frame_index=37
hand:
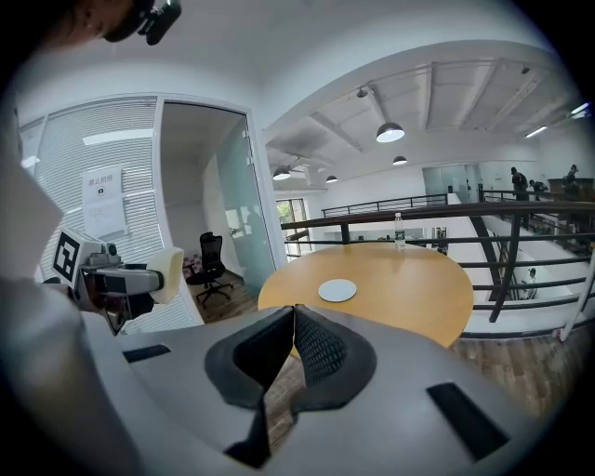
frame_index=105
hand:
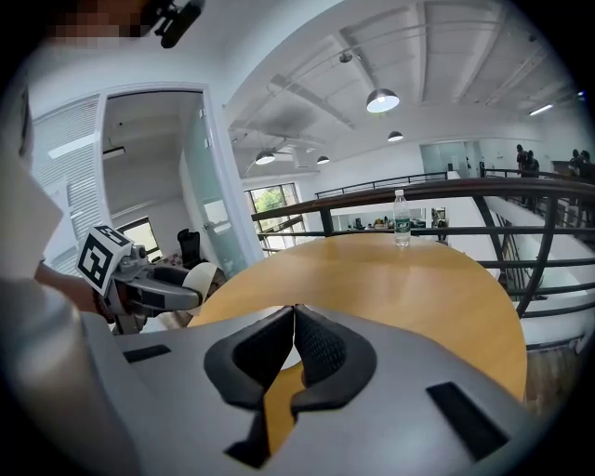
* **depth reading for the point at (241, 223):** 1.2 m
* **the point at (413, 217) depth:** 4.3 m
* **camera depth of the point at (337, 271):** 0.5 m
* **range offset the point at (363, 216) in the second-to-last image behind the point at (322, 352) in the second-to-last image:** 1.0 m
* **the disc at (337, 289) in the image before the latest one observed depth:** 0.5 m
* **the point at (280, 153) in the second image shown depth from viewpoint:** 3.9 m
